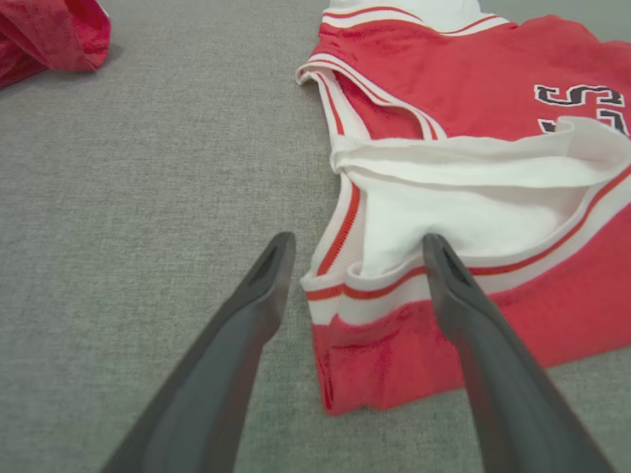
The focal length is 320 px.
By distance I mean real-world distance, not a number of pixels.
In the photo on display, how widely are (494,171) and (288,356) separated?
0.372 feet

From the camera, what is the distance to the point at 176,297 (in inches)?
5.05

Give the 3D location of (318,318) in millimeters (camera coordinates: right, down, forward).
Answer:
(1, 29, 115)

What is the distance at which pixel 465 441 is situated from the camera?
0.105 meters

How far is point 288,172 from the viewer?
0.158 metres

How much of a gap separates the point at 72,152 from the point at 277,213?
110mm

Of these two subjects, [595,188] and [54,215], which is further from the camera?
[54,215]

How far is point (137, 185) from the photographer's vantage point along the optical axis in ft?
0.507

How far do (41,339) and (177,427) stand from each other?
0.324ft

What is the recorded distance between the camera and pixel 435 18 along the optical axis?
0.803 feet

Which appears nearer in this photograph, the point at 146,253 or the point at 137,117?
the point at 146,253

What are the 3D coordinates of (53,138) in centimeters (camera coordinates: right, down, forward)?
(-13.5, -5.1, 17.2)

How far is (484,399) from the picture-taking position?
0.062 meters

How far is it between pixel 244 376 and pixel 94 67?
221 millimetres

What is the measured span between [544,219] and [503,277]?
0.032m

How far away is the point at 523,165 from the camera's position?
130 millimetres

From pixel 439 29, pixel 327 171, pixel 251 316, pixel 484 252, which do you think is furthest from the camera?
pixel 439 29

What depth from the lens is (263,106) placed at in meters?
0.184

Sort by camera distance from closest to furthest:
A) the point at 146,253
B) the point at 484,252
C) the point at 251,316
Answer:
the point at 251,316
the point at 484,252
the point at 146,253

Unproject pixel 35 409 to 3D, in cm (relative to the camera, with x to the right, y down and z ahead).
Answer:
(-9.3, 5.8, 11.2)

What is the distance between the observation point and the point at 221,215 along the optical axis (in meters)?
0.146

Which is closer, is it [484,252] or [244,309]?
[244,309]

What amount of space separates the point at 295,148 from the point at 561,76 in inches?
7.92
